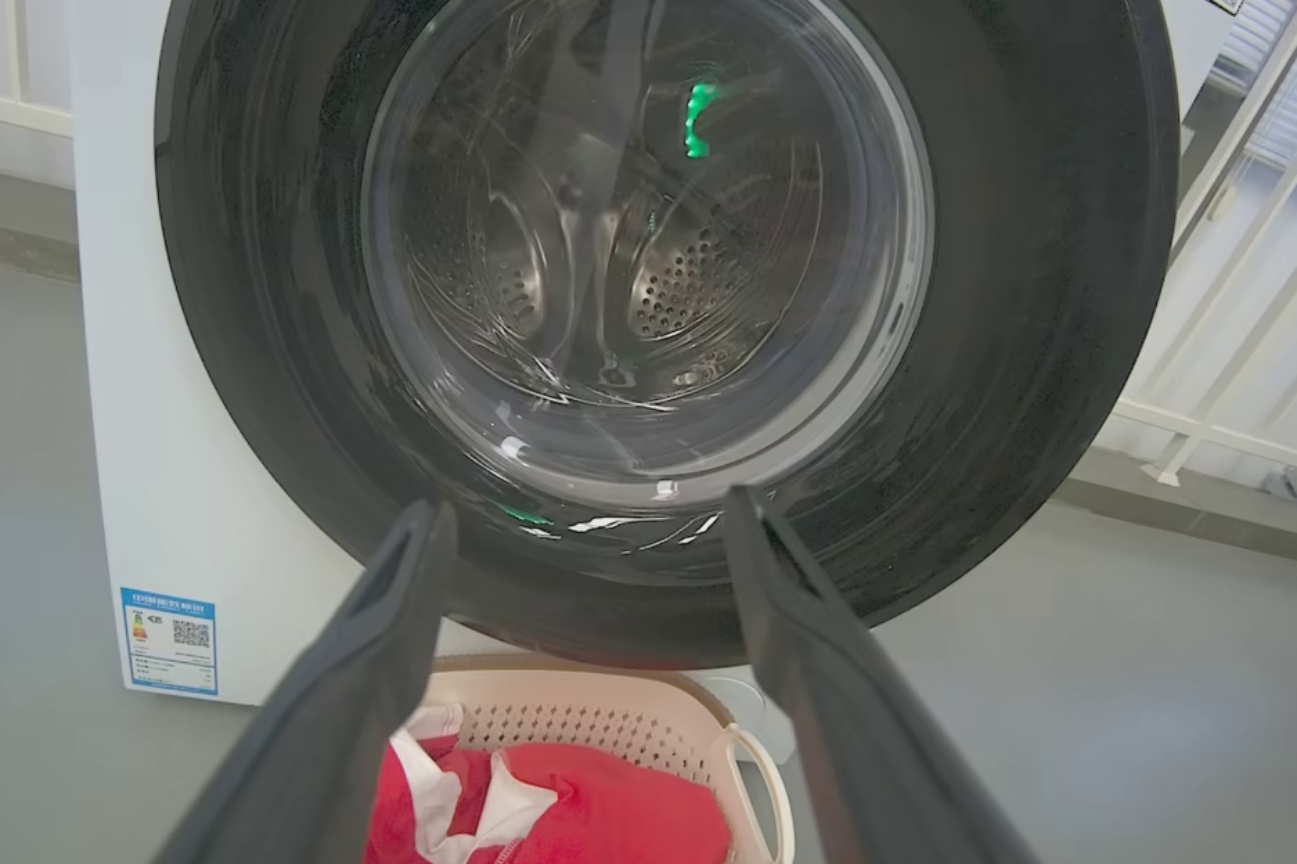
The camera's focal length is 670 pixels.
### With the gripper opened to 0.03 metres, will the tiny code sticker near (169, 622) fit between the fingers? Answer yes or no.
no

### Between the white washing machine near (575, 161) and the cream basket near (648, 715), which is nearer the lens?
The white washing machine, it seems.

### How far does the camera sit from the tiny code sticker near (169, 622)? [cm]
It's about 46.7 centimetres away.

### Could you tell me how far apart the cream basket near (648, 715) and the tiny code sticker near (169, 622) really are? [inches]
It comes to 13.9 inches.

